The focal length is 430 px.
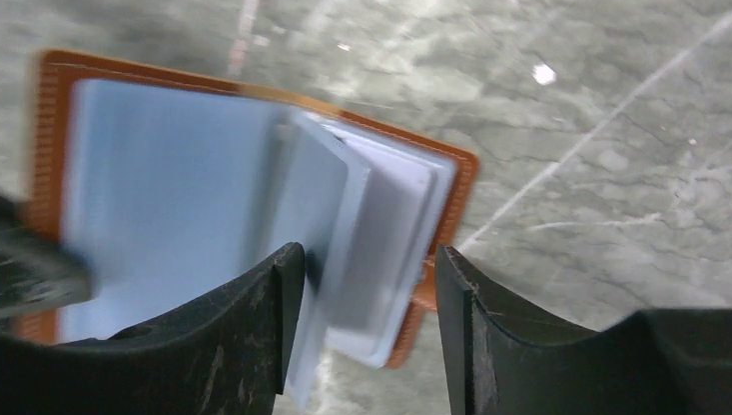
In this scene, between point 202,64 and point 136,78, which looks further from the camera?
point 202,64

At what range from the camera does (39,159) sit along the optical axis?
12.7cm

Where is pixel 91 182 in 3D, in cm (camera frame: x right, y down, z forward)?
(-8.4, -0.8, 13.6)

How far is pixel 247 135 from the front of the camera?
157mm

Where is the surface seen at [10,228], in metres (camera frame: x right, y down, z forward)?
(-0.104, 0.006, 0.130)

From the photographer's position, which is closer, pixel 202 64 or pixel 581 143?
pixel 581 143

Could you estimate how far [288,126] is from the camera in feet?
0.538

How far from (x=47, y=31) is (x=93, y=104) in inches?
4.81

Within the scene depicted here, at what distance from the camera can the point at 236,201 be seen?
164 mm

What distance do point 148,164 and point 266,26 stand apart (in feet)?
0.248

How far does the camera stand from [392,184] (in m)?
0.165

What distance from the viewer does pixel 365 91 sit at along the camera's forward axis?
17.3cm

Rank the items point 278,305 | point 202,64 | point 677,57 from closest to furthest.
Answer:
point 278,305 < point 677,57 < point 202,64

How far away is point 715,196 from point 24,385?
0.617 ft

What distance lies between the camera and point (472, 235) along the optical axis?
0.176 m

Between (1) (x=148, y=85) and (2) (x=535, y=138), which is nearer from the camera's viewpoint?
(1) (x=148, y=85)

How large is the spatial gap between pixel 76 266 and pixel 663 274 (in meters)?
0.206

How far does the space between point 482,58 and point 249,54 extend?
0.316 feet

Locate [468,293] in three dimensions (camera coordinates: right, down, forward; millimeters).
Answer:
(23, 19, 96)

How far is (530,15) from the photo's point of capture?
0.148 m

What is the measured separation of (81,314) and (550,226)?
0.172 metres

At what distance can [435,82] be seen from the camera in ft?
0.537

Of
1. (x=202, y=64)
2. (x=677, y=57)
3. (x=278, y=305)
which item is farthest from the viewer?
(x=202, y=64)
